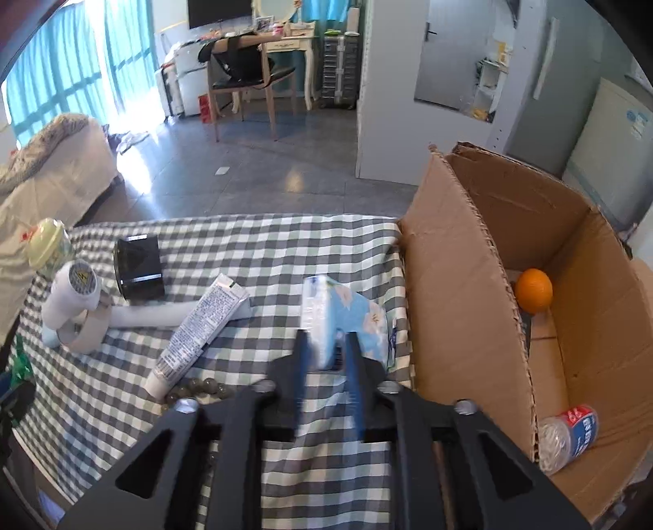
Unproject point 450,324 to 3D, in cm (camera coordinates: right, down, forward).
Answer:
(7.2, 3.0, 13.2)

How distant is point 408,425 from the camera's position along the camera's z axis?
0.190ft

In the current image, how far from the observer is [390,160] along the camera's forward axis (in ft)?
3.567

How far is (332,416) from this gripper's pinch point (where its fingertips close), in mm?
60

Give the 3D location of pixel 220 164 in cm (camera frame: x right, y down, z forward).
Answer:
(-63.0, -64.6, 128.8)

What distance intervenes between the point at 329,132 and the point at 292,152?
37.4cm

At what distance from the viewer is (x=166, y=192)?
115.2cm

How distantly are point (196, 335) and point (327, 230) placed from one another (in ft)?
0.485

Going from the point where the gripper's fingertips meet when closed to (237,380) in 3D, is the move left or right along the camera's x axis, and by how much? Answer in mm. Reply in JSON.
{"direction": "left", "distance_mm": 66}

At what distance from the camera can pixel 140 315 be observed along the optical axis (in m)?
0.182

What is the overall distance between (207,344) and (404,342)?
0.468ft

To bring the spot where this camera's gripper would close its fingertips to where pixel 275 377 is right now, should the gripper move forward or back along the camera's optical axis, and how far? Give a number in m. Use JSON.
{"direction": "back", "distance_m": 0.046}

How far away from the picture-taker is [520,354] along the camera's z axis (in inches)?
2.89

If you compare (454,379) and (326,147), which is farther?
(326,147)

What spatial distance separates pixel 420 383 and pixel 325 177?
3.878ft

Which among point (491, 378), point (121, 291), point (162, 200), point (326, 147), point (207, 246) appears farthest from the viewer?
point (326, 147)

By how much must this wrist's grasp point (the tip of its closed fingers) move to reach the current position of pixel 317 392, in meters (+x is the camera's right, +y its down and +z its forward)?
(-0.008, 0.045, 0.030)

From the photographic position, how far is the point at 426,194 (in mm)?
184

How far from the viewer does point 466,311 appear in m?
0.118

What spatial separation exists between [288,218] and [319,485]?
9.07 inches

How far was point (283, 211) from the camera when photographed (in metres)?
1.034

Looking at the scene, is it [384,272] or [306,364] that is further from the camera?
[384,272]

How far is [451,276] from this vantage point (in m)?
0.138

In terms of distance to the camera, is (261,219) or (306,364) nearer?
(306,364)

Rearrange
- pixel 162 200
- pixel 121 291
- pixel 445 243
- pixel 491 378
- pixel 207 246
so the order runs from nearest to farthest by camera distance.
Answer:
pixel 491 378, pixel 445 243, pixel 121 291, pixel 207 246, pixel 162 200

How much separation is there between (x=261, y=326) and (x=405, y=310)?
10.9 centimetres

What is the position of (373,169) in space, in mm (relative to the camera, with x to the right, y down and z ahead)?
(228, -511, 1151)
